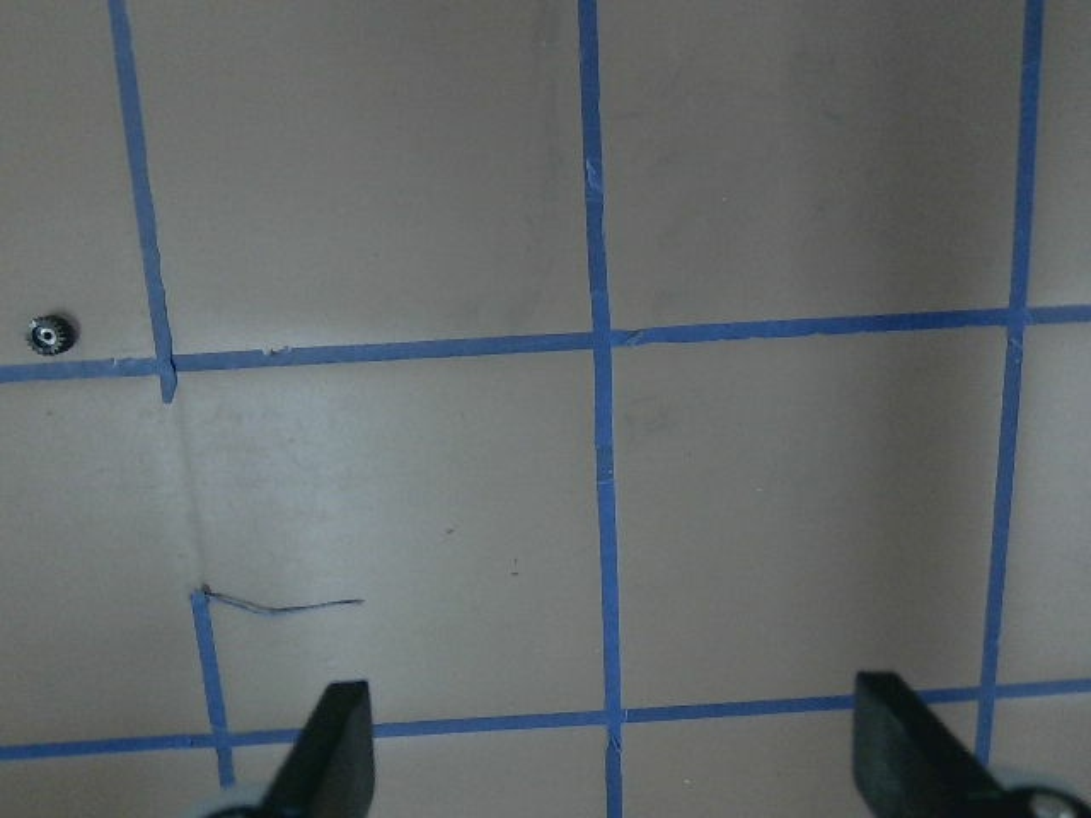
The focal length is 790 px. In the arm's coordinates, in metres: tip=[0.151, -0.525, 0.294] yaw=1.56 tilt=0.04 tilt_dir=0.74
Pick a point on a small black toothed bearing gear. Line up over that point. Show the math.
Small black toothed bearing gear: at (51, 333)
Spot straight below the gripper: (559, 440)
Offset right in the image ≈ -0.280 m
Offset up in the image ≈ 0.071 m
Image right, in the arm's axes = (cos(yaw), sin(yaw)) = (cos(1.56), sin(1.56)) = (0.011, 1.000)
Image up, in the arm's axes = (-sin(yaw), cos(yaw)) = (-1.000, 0.011)
Move = offset right * image right + offset up * image up = -0.280 * (0.011, 1.000) + 0.071 * (-1.000, 0.011) = (-0.074, -0.279) m
Goal = tip + move = (0.151, -0.525) + (-0.074, -0.279) = (0.077, -0.804) m
Distance to move = sqrt((-0.074)^2 + (-0.279)^2) = 0.289 m
Lined up already (within 0.02 m)? 0.289 >= 0.02, so no
